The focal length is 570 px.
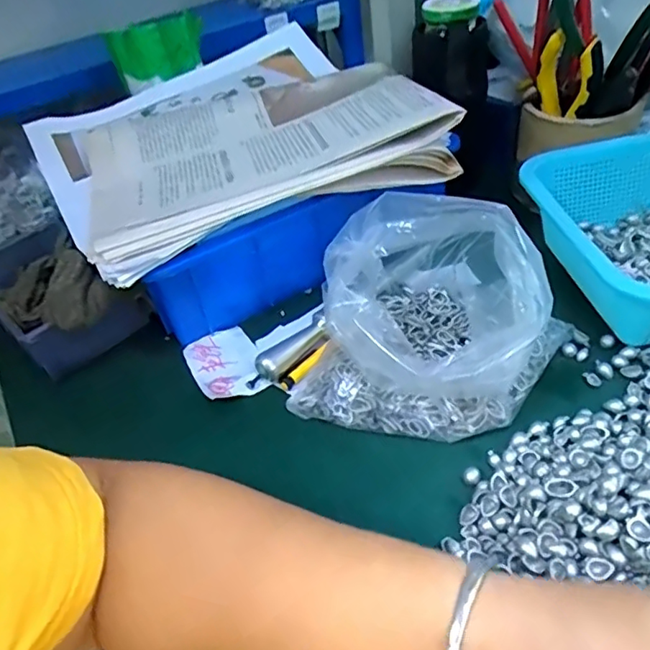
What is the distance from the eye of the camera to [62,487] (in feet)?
0.796

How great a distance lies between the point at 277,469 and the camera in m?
0.383

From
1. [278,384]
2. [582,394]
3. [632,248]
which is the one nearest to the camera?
[582,394]

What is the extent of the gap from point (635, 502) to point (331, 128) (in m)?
0.322

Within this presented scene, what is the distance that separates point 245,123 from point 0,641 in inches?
16.36

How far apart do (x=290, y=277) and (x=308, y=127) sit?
12.3 cm

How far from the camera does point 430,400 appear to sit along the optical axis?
0.364 meters

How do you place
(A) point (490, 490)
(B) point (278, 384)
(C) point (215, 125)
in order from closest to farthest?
(A) point (490, 490)
(B) point (278, 384)
(C) point (215, 125)

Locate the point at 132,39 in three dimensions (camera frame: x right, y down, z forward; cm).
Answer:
(-42.3, -62.9, 126.0)

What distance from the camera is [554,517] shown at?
298mm

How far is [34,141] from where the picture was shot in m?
0.557

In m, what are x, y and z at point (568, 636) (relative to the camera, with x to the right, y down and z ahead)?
(0.076, 0.098, 0.180)

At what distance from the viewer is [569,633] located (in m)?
0.180

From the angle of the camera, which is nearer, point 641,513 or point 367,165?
point 641,513

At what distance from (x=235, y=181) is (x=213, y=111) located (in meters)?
0.125

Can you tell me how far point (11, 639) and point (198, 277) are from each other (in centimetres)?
27.2

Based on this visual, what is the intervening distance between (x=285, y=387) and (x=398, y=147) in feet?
0.626

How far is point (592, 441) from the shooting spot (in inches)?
13.28

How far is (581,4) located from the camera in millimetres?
483

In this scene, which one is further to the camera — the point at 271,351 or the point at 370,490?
the point at 271,351

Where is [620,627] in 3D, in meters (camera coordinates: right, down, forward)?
(0.094, 0.096, 0.181)

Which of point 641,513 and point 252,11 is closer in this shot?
point 641,513

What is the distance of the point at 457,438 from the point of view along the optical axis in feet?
1.183
